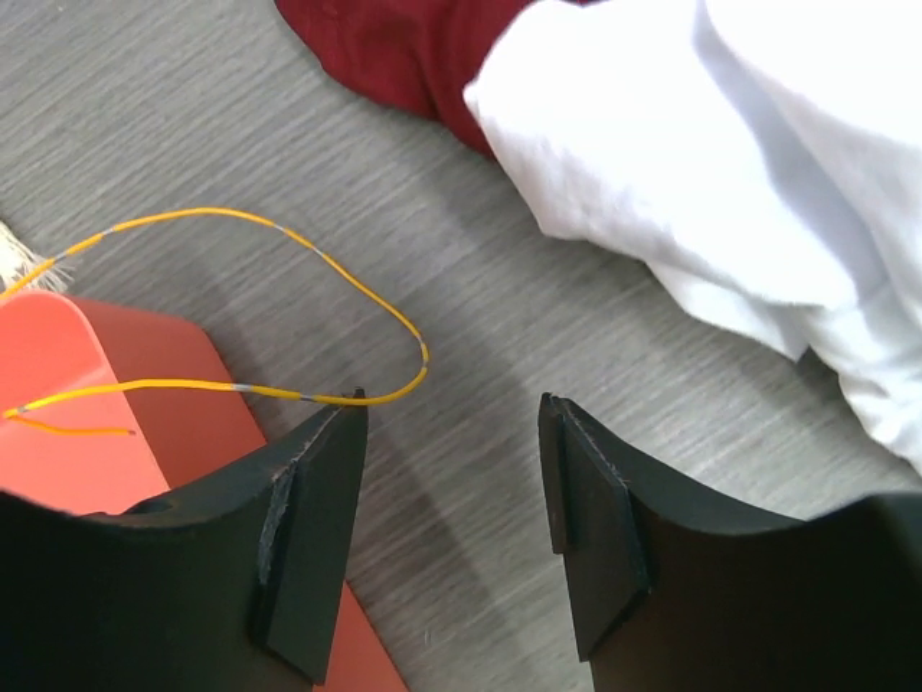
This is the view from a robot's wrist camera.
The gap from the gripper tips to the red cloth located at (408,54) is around 10.3cm.
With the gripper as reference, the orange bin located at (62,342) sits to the left.
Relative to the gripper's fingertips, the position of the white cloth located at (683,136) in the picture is higher.
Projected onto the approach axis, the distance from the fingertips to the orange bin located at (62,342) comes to 1.8cm.
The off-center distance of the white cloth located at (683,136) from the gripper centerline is 4.2cm right.
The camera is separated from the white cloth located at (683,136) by 10.0cm.
